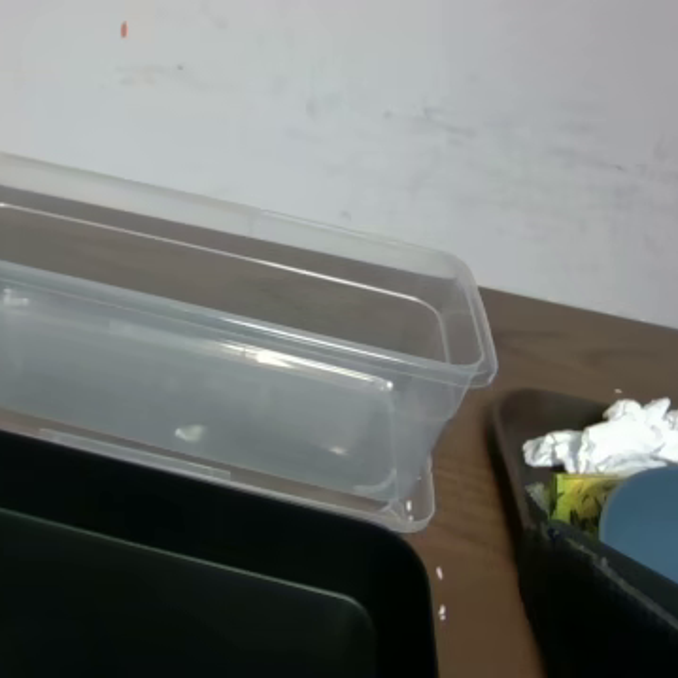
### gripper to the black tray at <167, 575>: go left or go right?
Left

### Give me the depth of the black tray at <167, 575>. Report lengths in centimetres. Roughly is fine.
Approximately 28 centimetres

